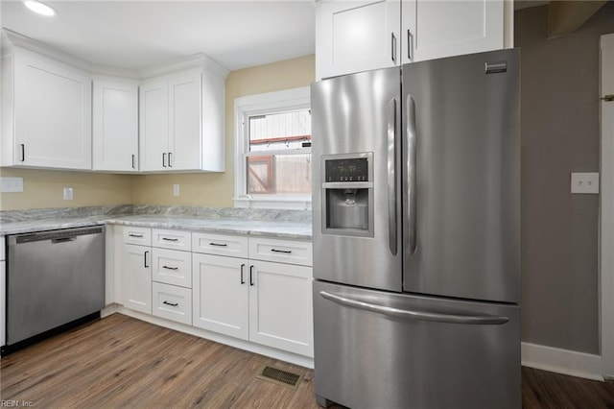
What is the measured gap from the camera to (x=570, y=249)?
185 centimetres

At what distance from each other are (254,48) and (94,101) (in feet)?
5.69

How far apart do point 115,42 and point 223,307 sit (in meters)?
2.39

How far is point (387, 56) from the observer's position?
153 centimetres

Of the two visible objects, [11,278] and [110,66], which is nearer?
[11,278]

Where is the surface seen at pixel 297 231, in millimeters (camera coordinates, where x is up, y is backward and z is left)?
(-187, -1921, 62)

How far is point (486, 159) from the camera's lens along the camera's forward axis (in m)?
1.24

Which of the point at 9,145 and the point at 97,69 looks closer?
the point at 9,145

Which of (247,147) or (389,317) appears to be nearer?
(389,317)

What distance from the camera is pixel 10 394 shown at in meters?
1.67

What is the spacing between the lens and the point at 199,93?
2.66m

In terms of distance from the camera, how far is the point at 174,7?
6.27ft

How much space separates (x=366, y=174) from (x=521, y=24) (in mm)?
1656

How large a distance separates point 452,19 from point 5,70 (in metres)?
3.33

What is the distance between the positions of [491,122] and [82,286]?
322 centimetres

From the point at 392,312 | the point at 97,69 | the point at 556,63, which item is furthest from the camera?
the point at 97,69

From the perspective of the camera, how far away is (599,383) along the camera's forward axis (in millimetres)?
1760

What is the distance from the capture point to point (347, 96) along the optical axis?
1.46 meters

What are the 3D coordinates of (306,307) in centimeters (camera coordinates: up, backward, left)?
(-68, -186, 0)

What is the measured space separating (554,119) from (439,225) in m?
1.34

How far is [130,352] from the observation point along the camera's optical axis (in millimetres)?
2098

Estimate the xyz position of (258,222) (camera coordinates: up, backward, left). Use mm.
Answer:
(-167, -2643, 457)

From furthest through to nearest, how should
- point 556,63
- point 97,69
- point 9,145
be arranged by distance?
point 97,69 > point 9,145 > point 556,63
